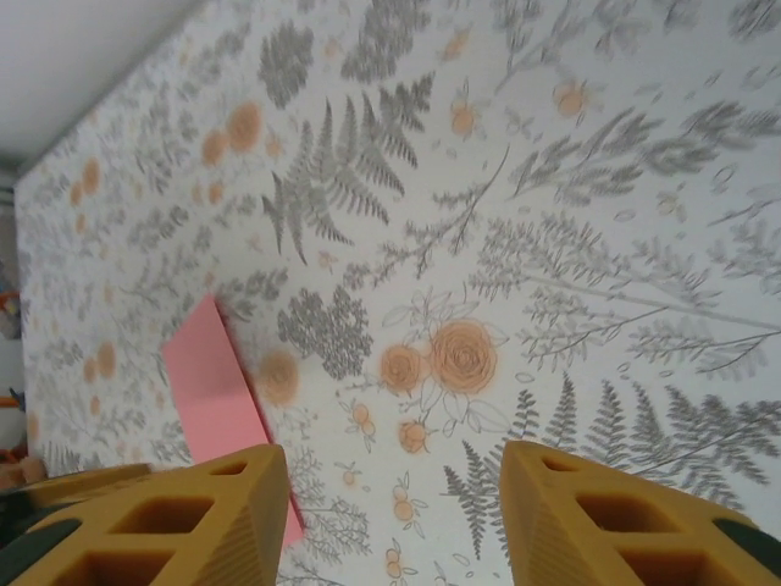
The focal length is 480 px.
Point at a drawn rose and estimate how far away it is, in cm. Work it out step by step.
Location: (461, 347)
Opposite edges: (463, 320), (463, 393)
Size in pixels = 393 − 320 = 73 px
Physical size ≈ 4.0 cm
Depth = focal length × physical size / size in pixels = 480 × 4.0 / 73 = 26.3 cm
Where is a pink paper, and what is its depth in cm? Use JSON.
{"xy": [212, 397], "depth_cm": 38.7}
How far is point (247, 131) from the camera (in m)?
0.37
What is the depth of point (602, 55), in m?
0.22
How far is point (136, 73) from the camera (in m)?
0.47
